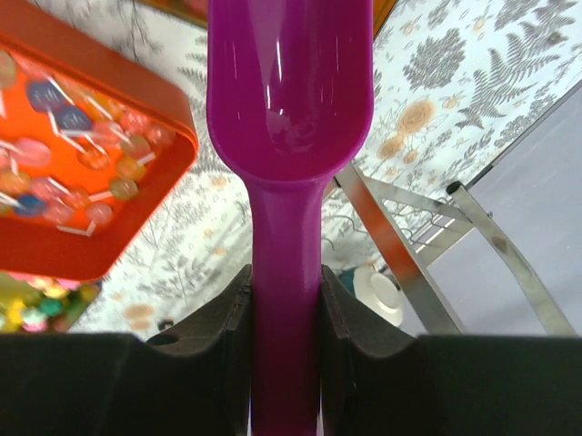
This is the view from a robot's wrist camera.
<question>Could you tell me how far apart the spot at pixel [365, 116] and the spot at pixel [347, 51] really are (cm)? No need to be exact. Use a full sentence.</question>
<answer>As the crow flies, the spot at pixel [365, 116] to the spot at pixel [347, 51] is 2 cm.</answer>
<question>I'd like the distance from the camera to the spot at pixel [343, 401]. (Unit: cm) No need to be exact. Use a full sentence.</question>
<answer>In camera coordinates, the spot at pixel [343, 401] has a depth of 6 cm.</answer>
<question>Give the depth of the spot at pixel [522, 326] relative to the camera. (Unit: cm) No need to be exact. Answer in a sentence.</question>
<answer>The distance between the camera and the spot at pixel [522, 326] comes out to 49 cm.</answer>
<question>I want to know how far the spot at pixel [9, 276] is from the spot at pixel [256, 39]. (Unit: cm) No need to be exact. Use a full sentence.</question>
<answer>The segment joining the spot at pixel [9, 276] and the spot at pixel [256, 39] has a length of 40 cm.</answer>
